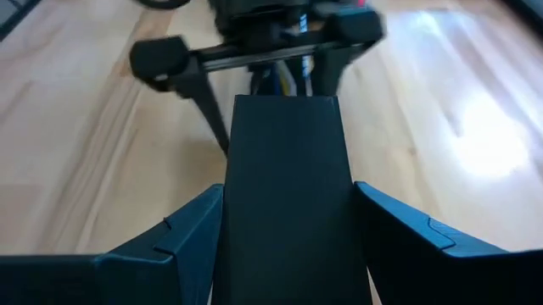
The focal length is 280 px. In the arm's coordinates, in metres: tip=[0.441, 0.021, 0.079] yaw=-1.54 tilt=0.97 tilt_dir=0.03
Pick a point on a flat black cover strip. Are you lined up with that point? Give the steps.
Flat black cover strip: at (288, 195)
Where the gripper would land if lowered straight down: (297, 199)
Gap right in the image ≈ -0.005 m
Gap up in the image ≈ -0.005 m
Image right, in the arm's axes = (cos(yaw), sin(yaw)) = (cos(-1.54), sin(-1.54)) = (0.031, -1.000)
Image up, in the arm's axes = (-sin(yaw), cos(yaw)) = (1.000, 0.031)
Move = gap right × image right + gap up × image up = -0.005 × (0.031, -1.000) + (-0.005) × (1.000, 0.031) = (-0.005, 0.005) m
Target = tip + move = (0.441, 0.021) + (-0.005, 0.005) = (0.436, 0.026) m
Distance to move = √((-0.005)² + 0.005²) = 0.007 m
Lined up (within 0.02 m)? 0.007 < 0.02, so yes
